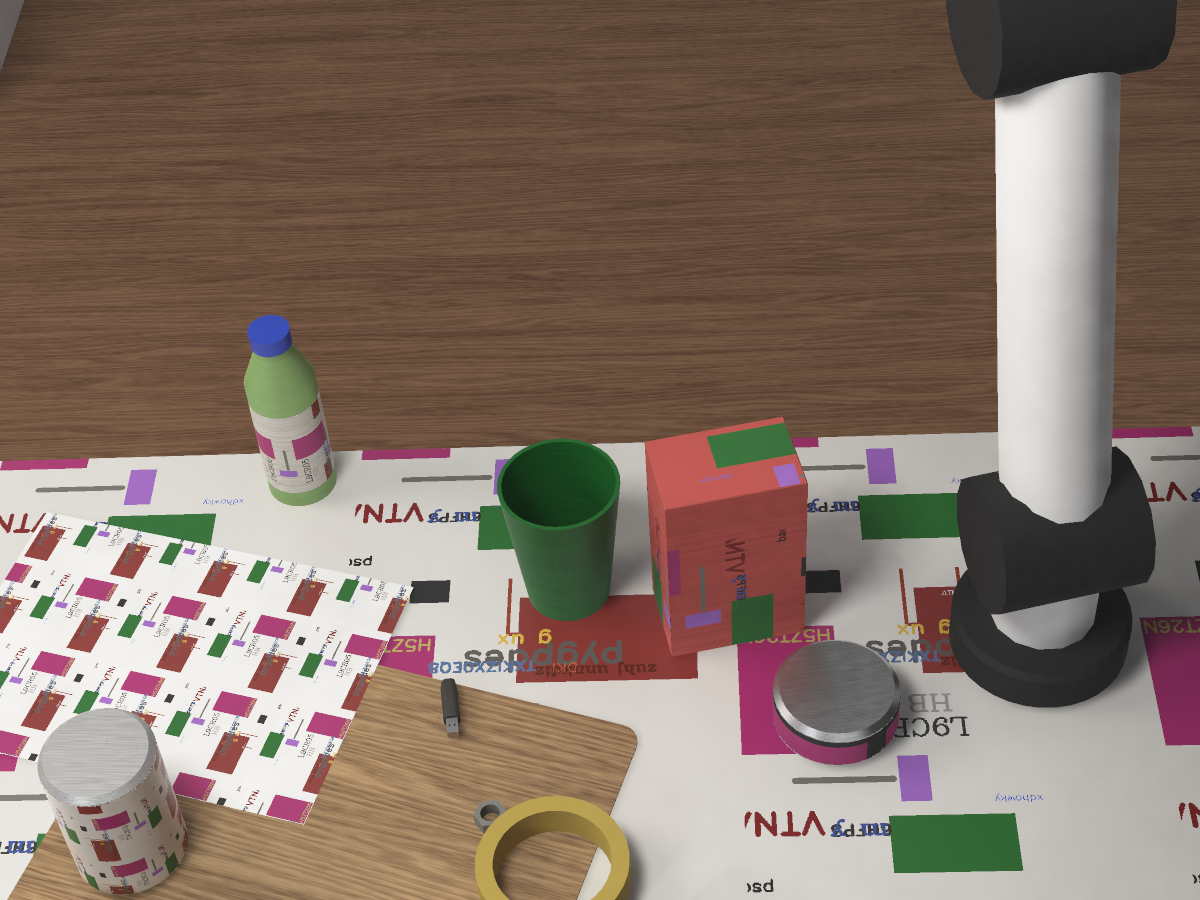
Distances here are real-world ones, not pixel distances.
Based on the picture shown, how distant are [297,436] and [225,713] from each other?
21.2cm

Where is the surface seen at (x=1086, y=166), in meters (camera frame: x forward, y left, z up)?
(1.232, -0.279, 0.163)

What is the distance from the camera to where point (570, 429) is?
8.302ft

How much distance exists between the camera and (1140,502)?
1.371 m

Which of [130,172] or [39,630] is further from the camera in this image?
[130,172]

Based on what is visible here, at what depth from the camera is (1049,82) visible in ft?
3.947

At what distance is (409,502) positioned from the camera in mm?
1615

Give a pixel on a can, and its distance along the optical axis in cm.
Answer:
(113,800), 131.3 cm

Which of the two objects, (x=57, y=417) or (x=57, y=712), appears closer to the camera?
(x=57, y=712)

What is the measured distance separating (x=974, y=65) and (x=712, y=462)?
0.328 meters

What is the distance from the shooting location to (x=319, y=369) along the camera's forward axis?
2.623 metres

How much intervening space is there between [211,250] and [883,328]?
0.874m

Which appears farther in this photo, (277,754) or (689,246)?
(689,246)

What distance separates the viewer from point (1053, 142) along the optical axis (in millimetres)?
1223

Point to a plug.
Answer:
[450,707]

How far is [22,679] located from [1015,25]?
0.824 metres

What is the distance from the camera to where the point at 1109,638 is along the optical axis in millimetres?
1449

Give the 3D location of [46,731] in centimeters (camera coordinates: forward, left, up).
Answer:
(148.4, 38.3, -19.5)

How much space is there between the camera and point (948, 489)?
5.233 feet
